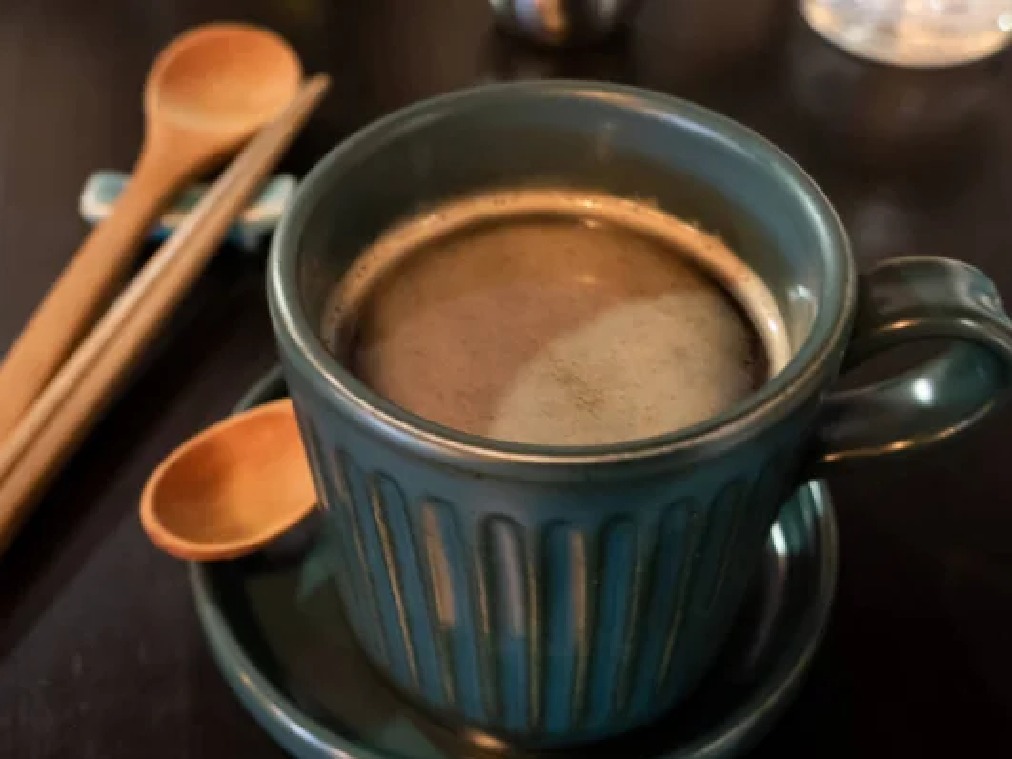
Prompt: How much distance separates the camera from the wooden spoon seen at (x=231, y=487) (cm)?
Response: 31 centimeters

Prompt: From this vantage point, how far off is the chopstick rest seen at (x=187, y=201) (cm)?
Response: 37 centimeters

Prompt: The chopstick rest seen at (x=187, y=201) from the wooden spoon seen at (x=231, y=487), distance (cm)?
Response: 9 centimeters

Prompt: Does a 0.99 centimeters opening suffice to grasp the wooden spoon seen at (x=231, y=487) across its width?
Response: no

